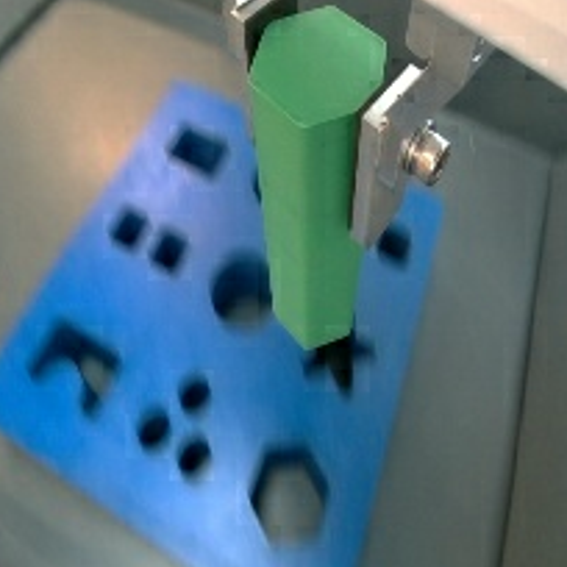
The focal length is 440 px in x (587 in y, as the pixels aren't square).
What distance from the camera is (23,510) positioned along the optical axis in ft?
0.915

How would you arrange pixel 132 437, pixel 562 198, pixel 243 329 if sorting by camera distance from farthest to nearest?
pixel 562 198
pixel 243 329
pixel 132 437

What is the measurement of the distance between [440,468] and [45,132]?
0.396 m

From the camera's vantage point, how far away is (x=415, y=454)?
291 mm

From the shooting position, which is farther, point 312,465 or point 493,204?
point 493,204

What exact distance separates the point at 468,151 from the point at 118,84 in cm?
34.0

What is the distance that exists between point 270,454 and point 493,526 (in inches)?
5.83

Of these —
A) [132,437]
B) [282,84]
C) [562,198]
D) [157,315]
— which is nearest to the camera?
[282,84]

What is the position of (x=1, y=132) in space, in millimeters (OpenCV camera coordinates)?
(-261, -105, 400)

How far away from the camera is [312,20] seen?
122mm

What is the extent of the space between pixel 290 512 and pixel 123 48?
37.6 cm

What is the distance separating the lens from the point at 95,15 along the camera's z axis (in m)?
0.464

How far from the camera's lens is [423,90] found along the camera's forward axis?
10.5 cm

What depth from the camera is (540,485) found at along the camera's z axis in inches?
10.34

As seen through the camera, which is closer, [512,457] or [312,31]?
[312,31]

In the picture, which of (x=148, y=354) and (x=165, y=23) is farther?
(x=165, y=23)

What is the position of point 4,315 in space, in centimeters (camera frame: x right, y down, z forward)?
(-21.0, 1.8, 33.0)

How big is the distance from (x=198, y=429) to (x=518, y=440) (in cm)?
20.9

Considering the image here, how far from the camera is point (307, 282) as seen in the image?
0.147 m

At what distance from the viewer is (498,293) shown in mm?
336

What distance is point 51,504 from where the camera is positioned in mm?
280

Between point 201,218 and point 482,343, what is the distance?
217mm

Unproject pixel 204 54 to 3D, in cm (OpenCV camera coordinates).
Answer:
(-8.1, -17.7, 44.0)
